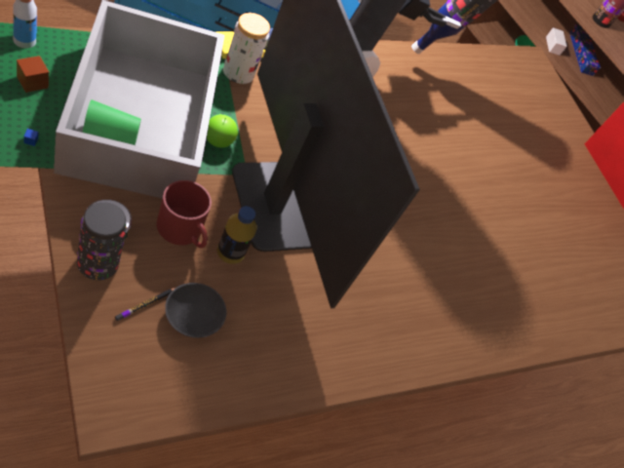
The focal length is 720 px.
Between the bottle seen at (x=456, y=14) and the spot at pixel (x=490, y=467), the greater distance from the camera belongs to the spot at pixel (x=490, y=467).
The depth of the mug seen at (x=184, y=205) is 1.4 m.
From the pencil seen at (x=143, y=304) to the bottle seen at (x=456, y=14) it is 1.0 m.
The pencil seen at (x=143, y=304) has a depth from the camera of 1.3 m.
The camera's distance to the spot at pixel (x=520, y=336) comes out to 1.5 m.
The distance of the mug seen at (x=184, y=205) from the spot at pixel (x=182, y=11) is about 1.5 m.
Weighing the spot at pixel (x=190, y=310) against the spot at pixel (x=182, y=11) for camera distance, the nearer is the spot at pixel (x=190, y=310).
